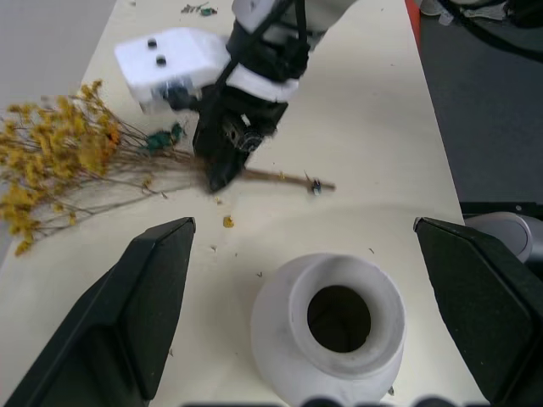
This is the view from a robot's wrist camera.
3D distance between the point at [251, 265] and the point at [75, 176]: 0.183 m.
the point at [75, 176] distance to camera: 0.305 m.
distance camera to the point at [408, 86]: 0.383 m.
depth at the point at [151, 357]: 0.071 m.
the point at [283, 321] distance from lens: 0.137 m.
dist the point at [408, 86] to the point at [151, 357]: 0.400 m.
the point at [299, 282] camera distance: 0.134 m.
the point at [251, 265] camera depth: 0.274 m.
